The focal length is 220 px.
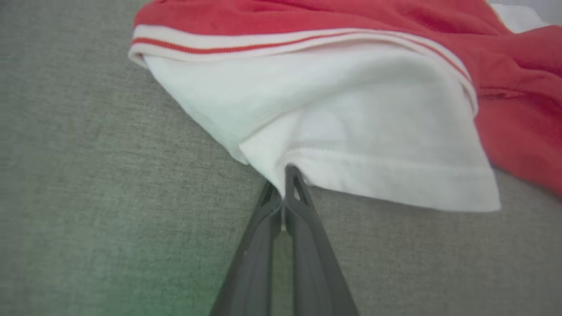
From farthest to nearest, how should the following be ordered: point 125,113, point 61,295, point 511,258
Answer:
point 511,258, point 125,113, point 61,295

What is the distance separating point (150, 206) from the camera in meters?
0.09

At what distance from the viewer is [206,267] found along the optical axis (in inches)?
3.49

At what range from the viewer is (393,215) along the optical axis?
11.0 centimetres

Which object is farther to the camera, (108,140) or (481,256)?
(481,256)

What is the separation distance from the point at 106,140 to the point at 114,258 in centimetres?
5.1

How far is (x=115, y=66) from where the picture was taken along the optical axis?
10.3 centimetres

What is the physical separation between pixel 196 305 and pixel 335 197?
0.08 metres

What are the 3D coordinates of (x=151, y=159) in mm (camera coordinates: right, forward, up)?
(-58, 95, 4)

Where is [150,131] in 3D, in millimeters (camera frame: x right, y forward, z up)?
(-60, 98, 17)

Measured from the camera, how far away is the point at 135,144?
9.5 centimetres

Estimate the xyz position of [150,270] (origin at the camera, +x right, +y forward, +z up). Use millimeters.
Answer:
(-53, 85, -41)

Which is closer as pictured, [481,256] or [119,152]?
[119,152]

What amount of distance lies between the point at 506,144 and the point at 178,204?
185 mm

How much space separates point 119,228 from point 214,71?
0.08 metres

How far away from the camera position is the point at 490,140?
122 millimetres

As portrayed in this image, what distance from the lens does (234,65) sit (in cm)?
8.9

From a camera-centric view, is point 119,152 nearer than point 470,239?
Yes

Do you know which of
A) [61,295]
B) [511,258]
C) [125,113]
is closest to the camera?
[61,295]

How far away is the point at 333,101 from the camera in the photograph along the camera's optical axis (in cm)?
9.6

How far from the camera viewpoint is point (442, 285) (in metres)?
0.11

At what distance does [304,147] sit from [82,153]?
9.8 centimetres

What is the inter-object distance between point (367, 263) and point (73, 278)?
0.12m
